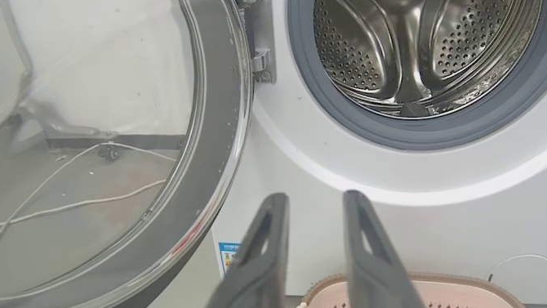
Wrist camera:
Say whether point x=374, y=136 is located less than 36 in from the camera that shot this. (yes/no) Yes.
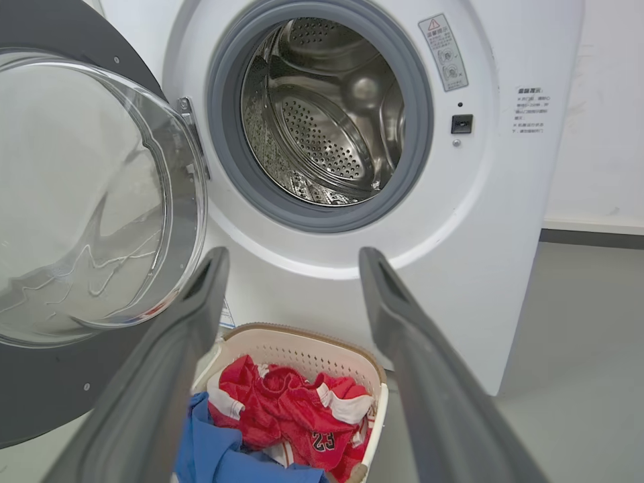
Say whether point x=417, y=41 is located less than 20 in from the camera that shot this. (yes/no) Yes.
